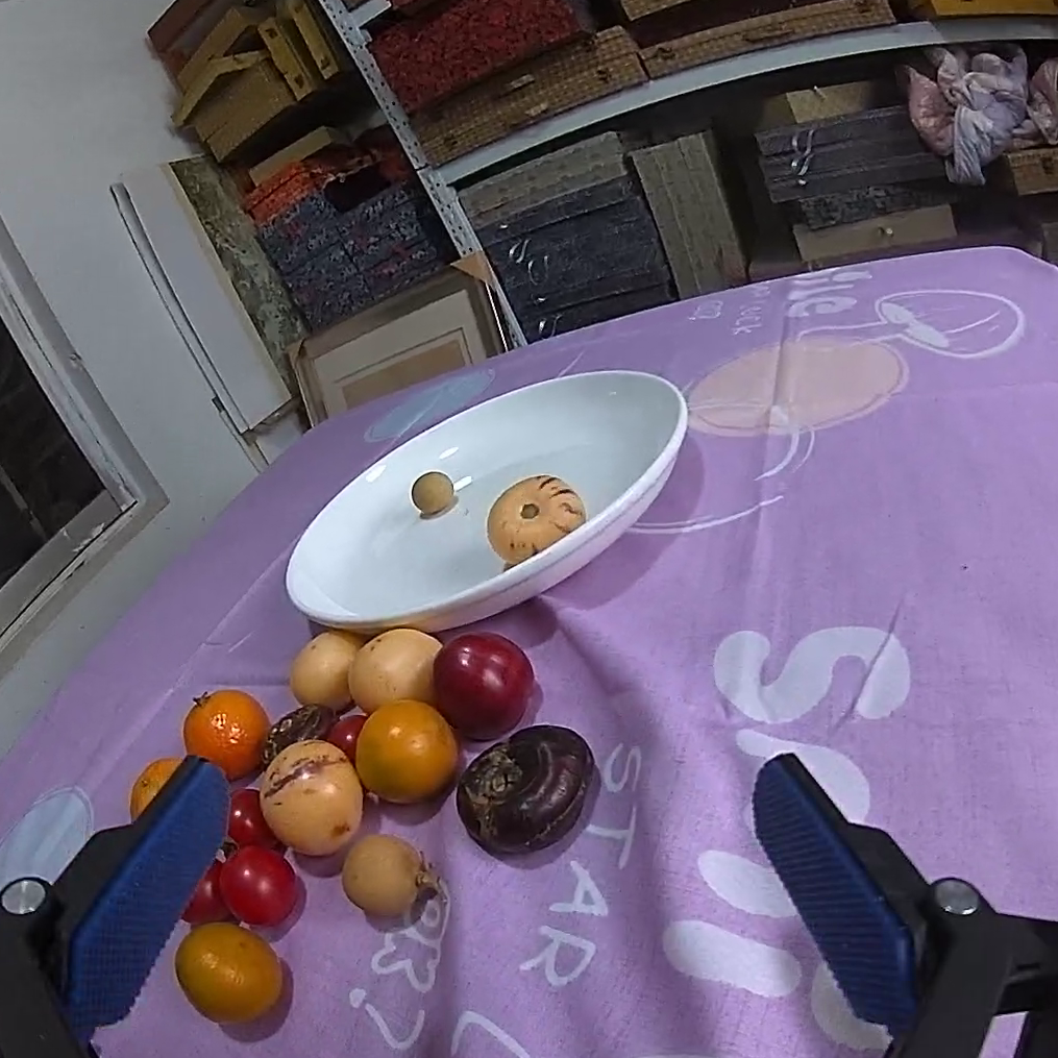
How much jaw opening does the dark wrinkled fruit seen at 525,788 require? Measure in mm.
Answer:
48 mm
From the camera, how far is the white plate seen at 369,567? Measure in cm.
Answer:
40.6 cm
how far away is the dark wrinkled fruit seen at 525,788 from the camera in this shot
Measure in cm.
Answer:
19.6 cm
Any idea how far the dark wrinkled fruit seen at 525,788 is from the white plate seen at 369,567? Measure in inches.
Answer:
9.4 in
